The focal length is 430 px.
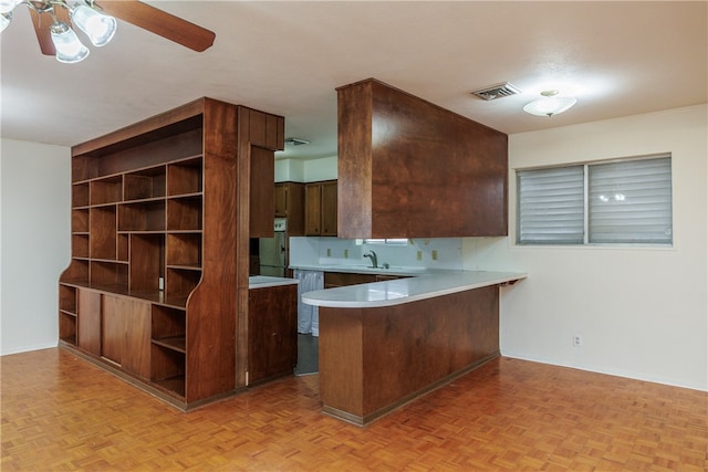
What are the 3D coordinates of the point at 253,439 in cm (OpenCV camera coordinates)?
(-66, 134, 286)

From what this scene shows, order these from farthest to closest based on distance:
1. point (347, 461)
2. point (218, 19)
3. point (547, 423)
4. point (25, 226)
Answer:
point (25, 226), point (547, 423), point (347, 461), point (218, 19)

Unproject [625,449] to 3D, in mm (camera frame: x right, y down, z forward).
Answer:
(1705, 1341, 2730)

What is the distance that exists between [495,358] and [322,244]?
3.06m

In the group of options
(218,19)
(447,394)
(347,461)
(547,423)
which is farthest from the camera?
(447,394)

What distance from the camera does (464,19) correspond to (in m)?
2.21

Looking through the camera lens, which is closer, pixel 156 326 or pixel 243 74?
pixel 243 74

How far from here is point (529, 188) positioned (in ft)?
15.9

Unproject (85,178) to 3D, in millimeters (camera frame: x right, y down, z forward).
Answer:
(-3374, -723, 5469)

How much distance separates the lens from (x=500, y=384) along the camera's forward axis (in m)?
3.94

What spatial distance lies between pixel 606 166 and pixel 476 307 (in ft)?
6.27

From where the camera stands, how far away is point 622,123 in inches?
162

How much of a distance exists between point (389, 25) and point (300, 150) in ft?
11.7

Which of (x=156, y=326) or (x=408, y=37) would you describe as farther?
(x=156, y=326)

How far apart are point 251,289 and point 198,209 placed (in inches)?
38.5

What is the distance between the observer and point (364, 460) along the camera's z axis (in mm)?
2586

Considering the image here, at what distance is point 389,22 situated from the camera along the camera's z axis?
2238mm

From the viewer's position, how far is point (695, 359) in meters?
3.79

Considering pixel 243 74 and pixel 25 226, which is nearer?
pixel 243 74

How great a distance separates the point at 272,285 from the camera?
13.0 feet

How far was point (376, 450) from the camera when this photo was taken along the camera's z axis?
2.71m

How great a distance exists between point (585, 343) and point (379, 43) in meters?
3.59

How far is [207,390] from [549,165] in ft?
12.9
